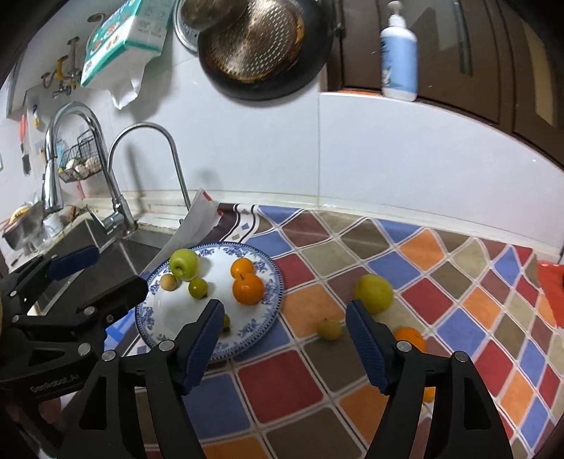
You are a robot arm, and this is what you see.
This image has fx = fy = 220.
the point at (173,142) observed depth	30 centimetres
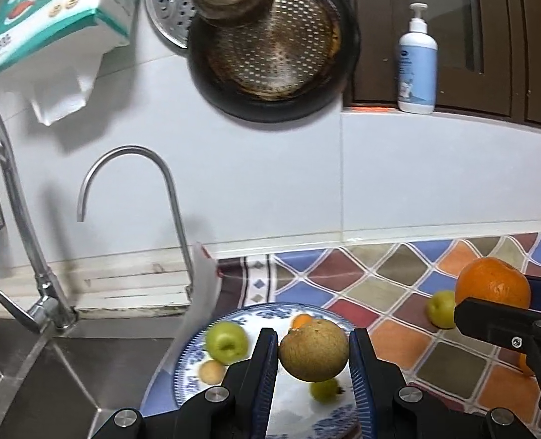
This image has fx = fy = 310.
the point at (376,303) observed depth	39 centimetres
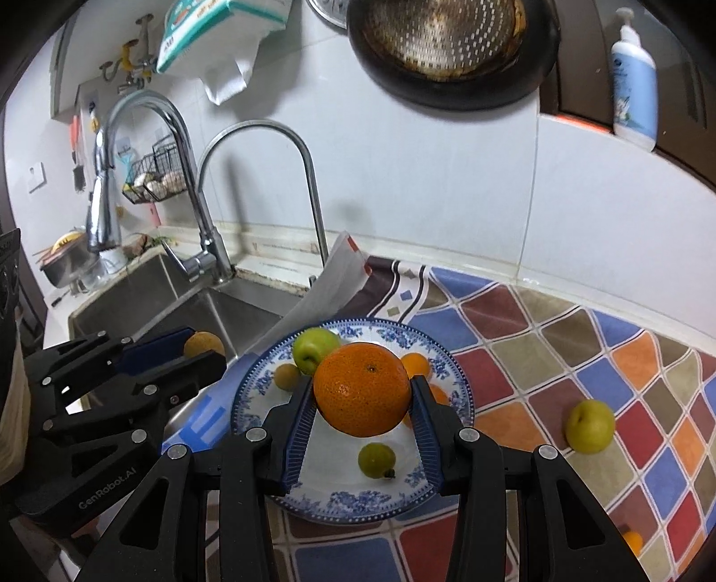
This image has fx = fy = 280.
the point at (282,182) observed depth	41 centimetres
